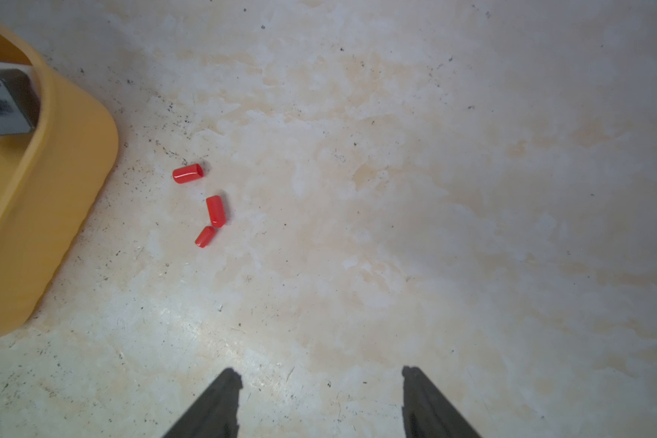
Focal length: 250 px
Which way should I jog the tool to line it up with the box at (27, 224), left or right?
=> I'd say left.
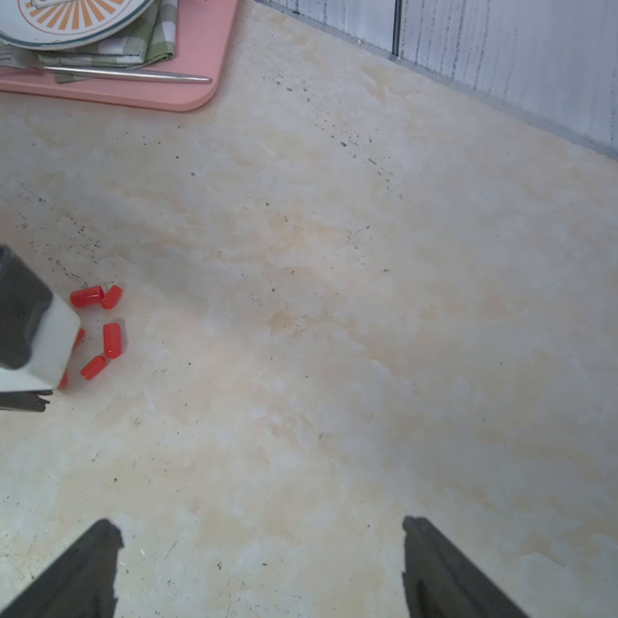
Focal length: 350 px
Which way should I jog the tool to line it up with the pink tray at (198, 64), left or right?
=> I'd say left.
